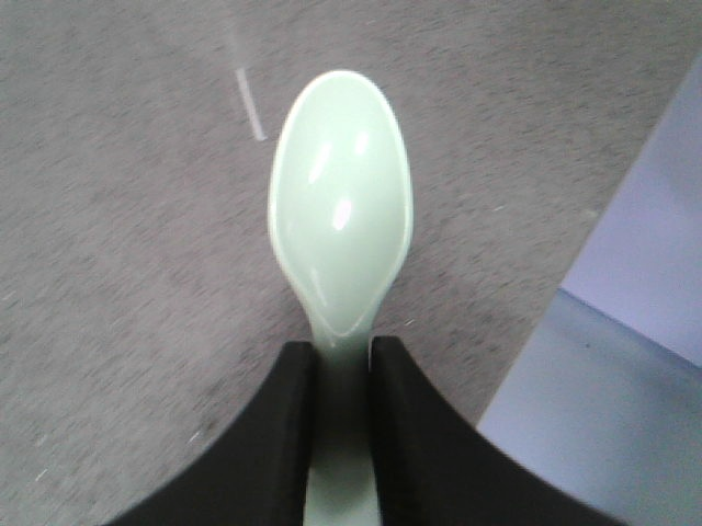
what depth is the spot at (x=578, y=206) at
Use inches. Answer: 16.6 inches.
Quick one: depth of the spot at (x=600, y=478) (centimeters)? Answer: 105.8 centimeters.
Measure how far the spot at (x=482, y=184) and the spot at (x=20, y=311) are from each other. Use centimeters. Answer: 35.6 centimeters.
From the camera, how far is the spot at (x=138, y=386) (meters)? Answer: 0.364 meters.
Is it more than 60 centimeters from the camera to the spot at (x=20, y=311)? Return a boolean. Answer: False
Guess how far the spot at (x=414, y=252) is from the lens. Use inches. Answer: 16.0 inches.
